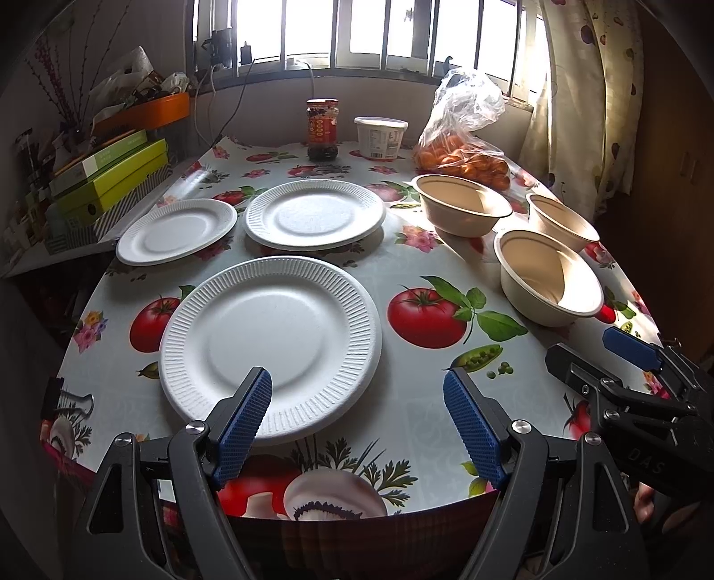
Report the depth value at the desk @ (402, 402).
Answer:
about 0.171 m
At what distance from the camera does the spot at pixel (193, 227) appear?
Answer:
about 0.315 m
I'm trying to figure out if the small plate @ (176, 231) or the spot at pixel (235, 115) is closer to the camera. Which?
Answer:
the small plate @ (176, 231)
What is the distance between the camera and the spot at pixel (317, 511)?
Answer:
about 0.116 m
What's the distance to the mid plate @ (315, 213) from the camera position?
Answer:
about 0.336 m
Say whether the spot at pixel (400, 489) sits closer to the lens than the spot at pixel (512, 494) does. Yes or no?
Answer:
no
